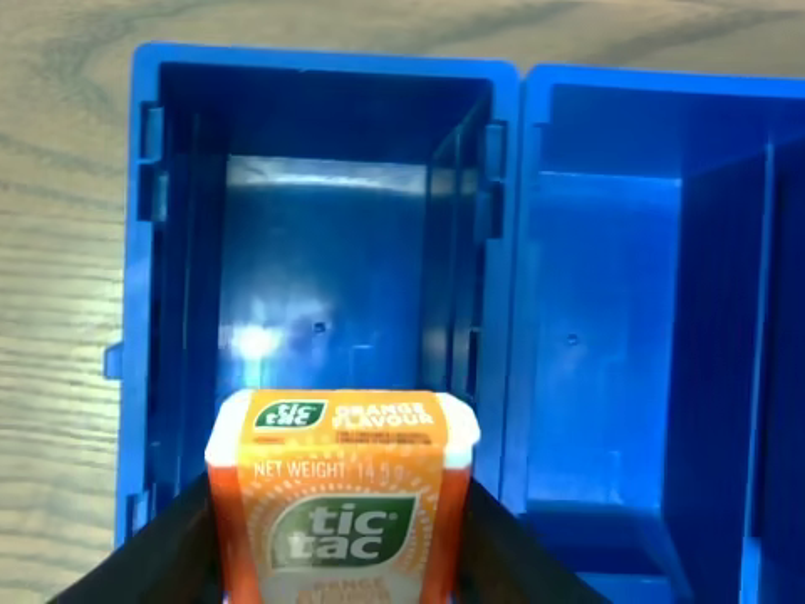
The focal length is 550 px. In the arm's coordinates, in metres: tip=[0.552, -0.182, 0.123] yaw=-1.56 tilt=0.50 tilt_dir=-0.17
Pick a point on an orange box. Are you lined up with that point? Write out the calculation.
Orange box: at (342, 440)
Going straight down, the gripper lands at: (328, 504)
Offset right in the image ~ 0.001 m
Offset up in the image ~ 0.016 m
Image right, in the arm's axes = (cos(yaw), sin(yaw)) = (cos(-1.56), sin(-1.56)) = (0.011, -1.000)
Image up, in the arm's axes = (-sin(yaw), cos(yaw)) = (1.000, 0.011)
Move = offset right * image right + offset up * image up = 0.001 * (0.011, -1.000) + 0.016 * (1.000, 0.011) = (0.016, -0.001) m
Goal = tip + move = (0.552, -0.182) + (0.016, -0.001) = (0.568, -0.183) m
Distance to move = sqrt(0.016**2 + (-0.001)**2) = 0.016 m
Lined up (within 0.02 m)? 0.016 < 0.02, so yes
